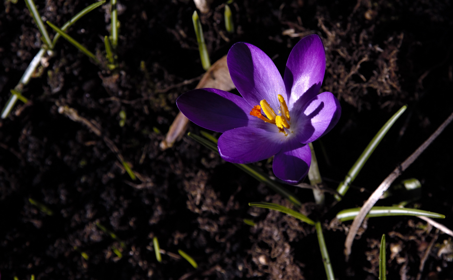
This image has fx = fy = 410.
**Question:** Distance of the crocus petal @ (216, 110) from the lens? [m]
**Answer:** About 0.142 m

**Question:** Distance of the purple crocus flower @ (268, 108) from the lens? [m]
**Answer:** About 0.145 m

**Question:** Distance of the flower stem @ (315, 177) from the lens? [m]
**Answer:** About 0.152 m

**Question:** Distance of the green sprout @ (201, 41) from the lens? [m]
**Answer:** About 0.171 m

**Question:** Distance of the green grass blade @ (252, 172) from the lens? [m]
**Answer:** About 0.152 m

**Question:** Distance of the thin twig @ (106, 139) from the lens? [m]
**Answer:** About 0.184 m

